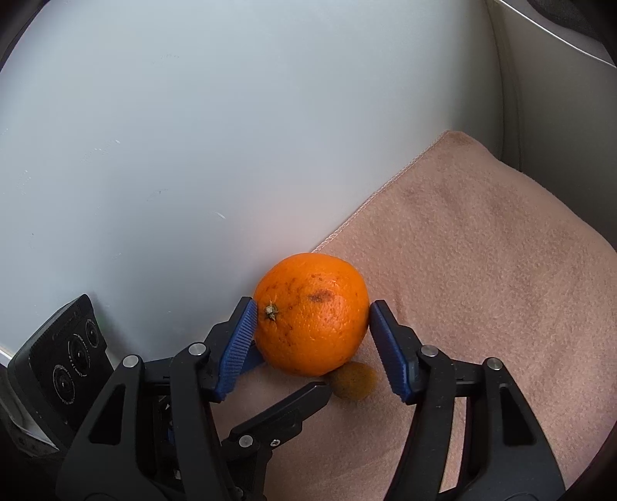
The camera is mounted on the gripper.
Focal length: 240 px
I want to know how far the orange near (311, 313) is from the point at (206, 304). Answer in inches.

2.7

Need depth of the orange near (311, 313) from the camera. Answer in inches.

4.1

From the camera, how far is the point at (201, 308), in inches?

5.1

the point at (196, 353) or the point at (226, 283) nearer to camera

point at (196, 353)

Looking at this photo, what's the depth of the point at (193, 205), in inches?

3.8

